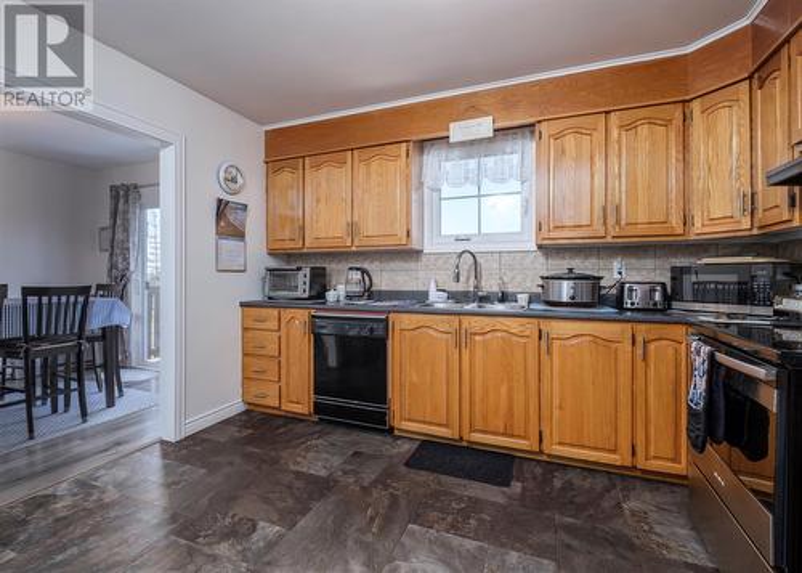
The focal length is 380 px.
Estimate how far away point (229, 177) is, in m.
2.967
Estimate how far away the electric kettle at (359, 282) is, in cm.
315.5
